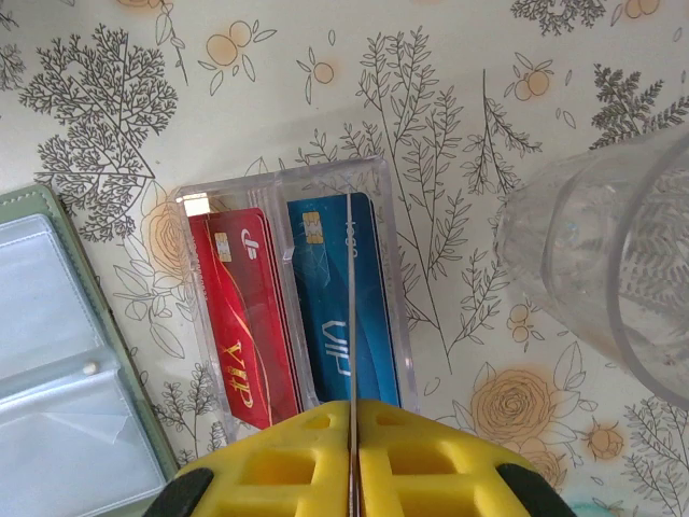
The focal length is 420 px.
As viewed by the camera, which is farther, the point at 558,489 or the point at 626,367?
the point at 558,489

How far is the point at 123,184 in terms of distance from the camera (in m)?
0.176

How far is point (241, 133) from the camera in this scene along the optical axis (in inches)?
6.95

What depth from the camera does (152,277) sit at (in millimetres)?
183

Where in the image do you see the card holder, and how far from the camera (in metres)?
(44,355), 0.175 metres

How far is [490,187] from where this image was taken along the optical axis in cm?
19.0

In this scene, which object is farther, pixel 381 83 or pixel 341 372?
pixel 381 83

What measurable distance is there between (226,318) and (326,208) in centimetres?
6.3

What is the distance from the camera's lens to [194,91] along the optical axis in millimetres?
172

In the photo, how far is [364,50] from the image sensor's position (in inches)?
6.90

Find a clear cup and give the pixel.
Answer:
(603,259)

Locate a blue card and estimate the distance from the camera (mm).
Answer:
(322, 323), 152 mm

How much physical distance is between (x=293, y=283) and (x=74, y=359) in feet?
0.368

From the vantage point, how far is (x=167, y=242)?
7.13 inches

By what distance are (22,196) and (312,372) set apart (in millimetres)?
141

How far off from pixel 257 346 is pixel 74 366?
0.088m

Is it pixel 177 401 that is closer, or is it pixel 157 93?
pixel 157 93

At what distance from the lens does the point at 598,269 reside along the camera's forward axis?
0.357ft

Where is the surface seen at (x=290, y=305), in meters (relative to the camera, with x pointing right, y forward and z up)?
(-0.019, 0.138, -0.015)

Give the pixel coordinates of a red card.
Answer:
(245, 323)

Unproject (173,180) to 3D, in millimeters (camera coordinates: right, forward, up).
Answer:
(-74, 177, 33)

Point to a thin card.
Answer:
[351,303]

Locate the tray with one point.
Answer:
[281,176]
